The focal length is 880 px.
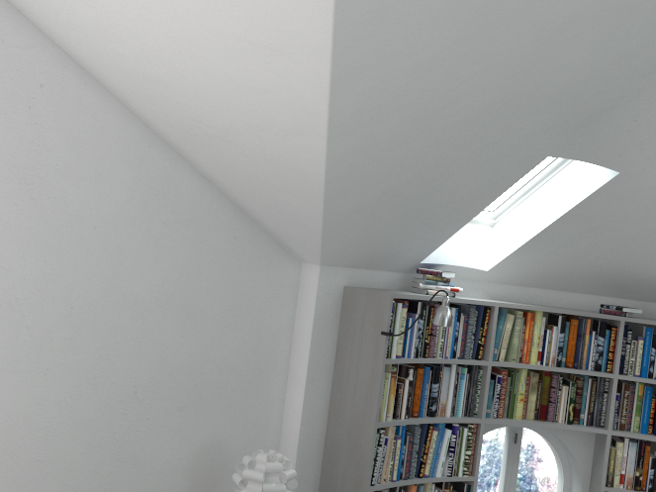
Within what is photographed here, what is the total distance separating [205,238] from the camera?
4518 millimetres

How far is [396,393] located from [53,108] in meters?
2.75

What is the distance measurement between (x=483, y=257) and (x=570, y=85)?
7.00 ft

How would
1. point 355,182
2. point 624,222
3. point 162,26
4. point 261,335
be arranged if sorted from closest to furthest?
1. point 162,26
2. point 355,182
3. point 261,335
4. point 624,222

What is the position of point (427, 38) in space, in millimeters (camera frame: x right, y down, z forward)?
(358, -743, 3114)

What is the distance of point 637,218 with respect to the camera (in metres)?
5.40

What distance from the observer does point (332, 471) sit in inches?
209

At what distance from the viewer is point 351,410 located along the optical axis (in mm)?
5266

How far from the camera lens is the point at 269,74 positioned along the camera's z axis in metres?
3.28

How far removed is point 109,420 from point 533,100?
245 cm

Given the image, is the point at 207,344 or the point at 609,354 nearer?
the point at 207,344

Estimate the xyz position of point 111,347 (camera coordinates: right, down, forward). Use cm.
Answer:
(-100, 47, 409)

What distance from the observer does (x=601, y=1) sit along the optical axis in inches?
130

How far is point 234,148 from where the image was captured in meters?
4.03

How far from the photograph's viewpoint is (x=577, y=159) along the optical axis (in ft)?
16.0

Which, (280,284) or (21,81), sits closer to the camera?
(21,81)

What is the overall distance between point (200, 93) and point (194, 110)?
182mm

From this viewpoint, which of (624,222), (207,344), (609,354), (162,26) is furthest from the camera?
(609,354)

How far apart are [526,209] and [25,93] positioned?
10.8 feet

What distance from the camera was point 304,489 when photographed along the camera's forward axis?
17.2 feet

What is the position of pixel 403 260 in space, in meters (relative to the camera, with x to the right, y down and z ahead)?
(0.48, 0.09, 5.57)

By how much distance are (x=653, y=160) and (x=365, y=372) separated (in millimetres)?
2069

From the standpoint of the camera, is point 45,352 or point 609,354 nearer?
point 45,352
